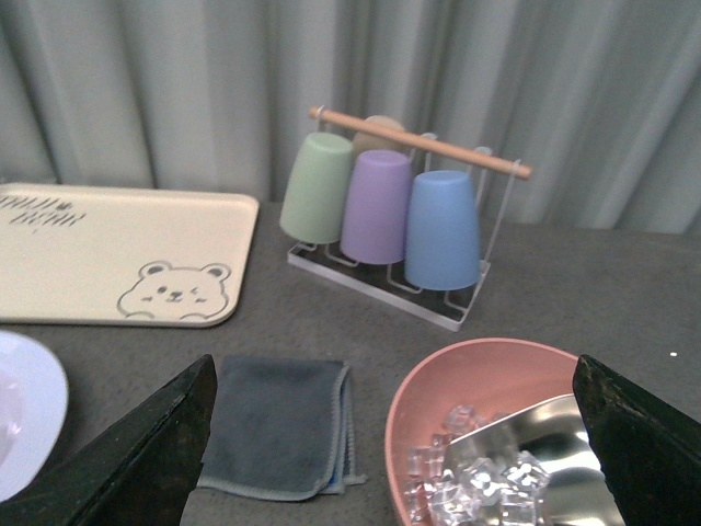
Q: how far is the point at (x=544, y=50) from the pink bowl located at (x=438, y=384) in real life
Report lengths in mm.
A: Measured in 3D, the distance from the pink bowl located at (x=438, y=384) to the point at (x=544, y=50) is 507 millimeters.
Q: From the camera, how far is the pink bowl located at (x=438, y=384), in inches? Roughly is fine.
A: From where the picture was taken, the pink bowl located at (x=438, y=384) is about 13 inches away.
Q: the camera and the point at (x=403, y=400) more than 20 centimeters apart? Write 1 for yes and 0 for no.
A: 1
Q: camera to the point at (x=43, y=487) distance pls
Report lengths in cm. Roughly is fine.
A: From the lens, the point at (x=43, y=487) is about 6 centimeters away.
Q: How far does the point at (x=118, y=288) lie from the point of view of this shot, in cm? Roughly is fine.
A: The point at (x=118, y=288) is at a depth of 49 centimeters.
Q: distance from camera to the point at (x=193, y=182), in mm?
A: The point at (x=193, y=182) has a depth from the camera of 663 millimeters.
